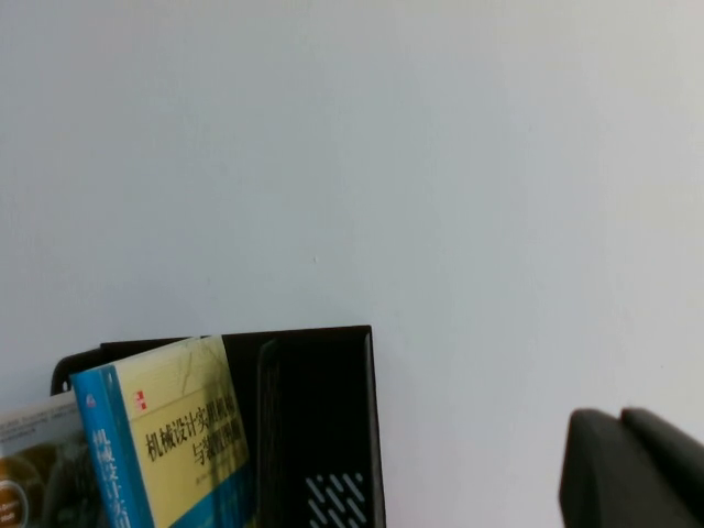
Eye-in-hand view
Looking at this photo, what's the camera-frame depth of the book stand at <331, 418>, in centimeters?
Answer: 58.5 cm.
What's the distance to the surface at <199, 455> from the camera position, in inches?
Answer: Estimated at 19.9 in.
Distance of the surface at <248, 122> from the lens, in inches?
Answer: Approximately 23.0 in.
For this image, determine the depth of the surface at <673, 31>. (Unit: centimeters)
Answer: Maybe 54.5 cm.
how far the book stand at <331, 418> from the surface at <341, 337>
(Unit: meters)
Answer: Roughly 0.072 m.
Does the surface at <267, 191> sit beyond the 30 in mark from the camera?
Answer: No
